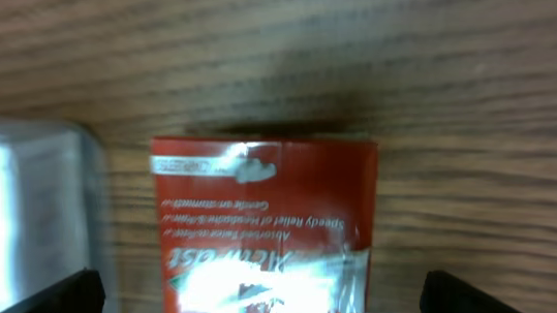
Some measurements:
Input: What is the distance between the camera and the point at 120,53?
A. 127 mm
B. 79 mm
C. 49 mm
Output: A
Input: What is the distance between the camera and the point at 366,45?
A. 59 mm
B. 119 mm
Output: B
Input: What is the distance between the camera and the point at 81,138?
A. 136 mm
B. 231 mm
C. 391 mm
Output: A
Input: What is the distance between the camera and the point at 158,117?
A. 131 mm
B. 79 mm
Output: A
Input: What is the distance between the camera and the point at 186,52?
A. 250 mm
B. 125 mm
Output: B
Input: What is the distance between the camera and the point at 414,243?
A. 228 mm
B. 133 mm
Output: B
